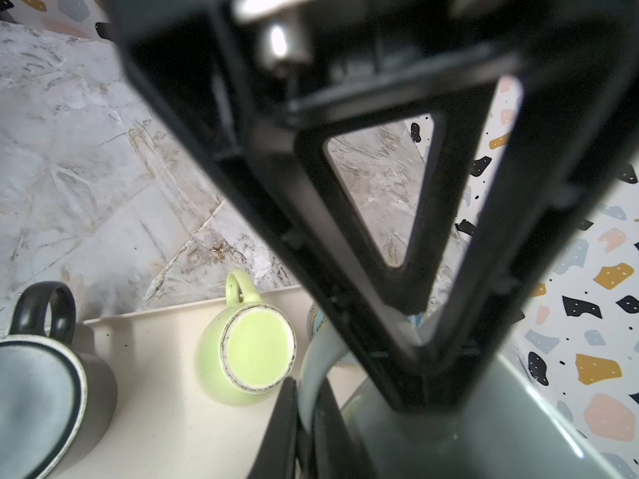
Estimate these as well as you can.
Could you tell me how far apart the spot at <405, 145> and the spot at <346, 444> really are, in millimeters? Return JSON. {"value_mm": 619}
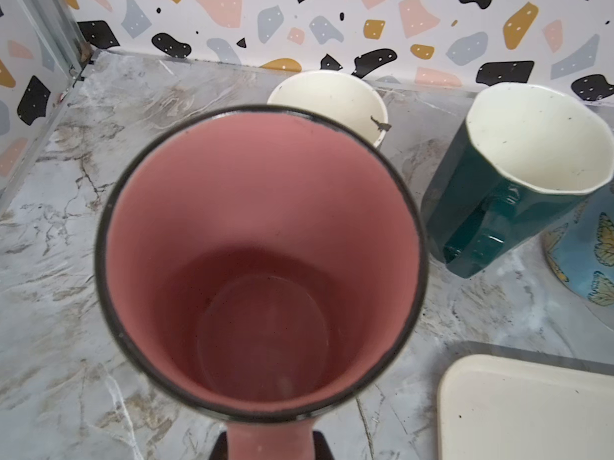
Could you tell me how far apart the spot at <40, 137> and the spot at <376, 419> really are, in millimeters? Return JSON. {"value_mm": 479}
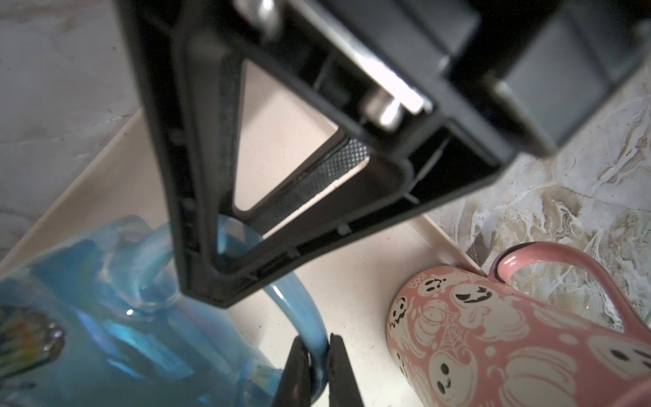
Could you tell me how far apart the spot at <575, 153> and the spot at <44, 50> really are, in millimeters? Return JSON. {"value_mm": 394}
